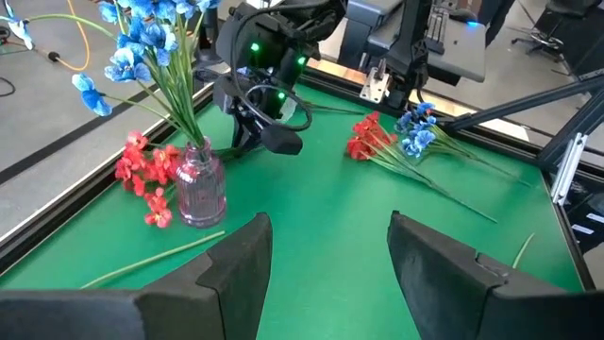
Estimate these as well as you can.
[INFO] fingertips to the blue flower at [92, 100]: Left by 18.1 centimetres, up by 2.7 centimetres and forward by 15.2 centimetres.
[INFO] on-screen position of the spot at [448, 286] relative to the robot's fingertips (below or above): Below.
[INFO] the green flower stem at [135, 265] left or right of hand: Left.
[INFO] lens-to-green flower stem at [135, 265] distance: 36.5 centimetres.
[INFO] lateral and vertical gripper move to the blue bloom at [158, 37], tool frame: Left by 13.7 centimetres and up by 7.6 centimetres.
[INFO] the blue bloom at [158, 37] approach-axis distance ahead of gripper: 18.7 centimetres.
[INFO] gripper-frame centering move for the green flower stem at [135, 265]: Left by 21.4 centimetres and down by 17.4 centimetres.
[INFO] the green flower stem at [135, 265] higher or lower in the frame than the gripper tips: Lower.
